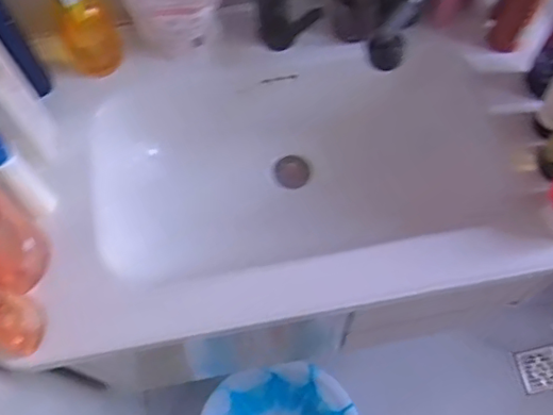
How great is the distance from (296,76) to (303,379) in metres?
0.77

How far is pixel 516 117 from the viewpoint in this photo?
32.44 inches

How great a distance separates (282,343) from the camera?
1.34 m

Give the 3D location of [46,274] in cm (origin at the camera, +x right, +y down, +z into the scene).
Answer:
(-27.5, 7.9, 74.2)

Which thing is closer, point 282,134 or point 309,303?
point 309,303

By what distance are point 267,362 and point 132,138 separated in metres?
0.68

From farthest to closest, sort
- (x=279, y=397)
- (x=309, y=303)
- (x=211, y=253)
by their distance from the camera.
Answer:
(x=279, y=397)
(x=211, y=253)
(x=309, y=303)

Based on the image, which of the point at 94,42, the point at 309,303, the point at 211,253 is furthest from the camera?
the point at 211,253

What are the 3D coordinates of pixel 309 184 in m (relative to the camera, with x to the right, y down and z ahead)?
(0.051, -0.035, 0.933)

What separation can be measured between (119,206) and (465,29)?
1.836 feet

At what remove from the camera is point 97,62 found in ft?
2.79

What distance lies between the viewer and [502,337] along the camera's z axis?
150.8cm

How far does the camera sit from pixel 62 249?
759mm

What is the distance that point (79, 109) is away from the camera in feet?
2.75

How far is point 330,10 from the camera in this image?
826 millimetres

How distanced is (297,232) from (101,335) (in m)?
0.33

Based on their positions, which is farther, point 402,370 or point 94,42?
point 402,370

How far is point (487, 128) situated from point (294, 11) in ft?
1.01

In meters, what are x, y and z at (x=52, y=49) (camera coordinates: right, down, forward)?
(-0.303, -0.214, 0.840)

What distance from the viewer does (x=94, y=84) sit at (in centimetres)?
86.0

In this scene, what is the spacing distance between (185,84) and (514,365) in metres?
1.09

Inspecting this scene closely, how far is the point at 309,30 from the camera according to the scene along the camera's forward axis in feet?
2.77
